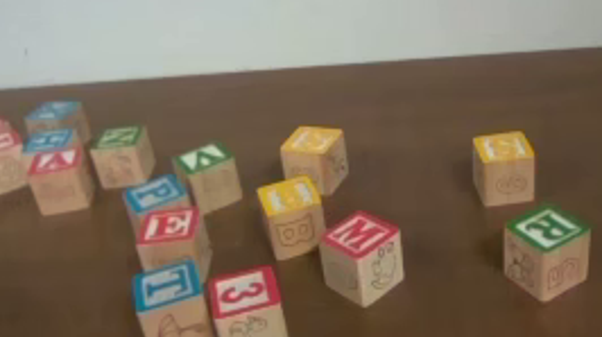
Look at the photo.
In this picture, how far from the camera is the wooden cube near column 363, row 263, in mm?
about 351 mm
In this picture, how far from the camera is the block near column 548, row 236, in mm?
about 350 mm
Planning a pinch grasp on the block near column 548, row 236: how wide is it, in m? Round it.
about 0.04 m
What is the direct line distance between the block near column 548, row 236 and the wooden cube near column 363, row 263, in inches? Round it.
about 4 in
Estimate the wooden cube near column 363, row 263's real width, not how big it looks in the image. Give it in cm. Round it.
about 4 cm
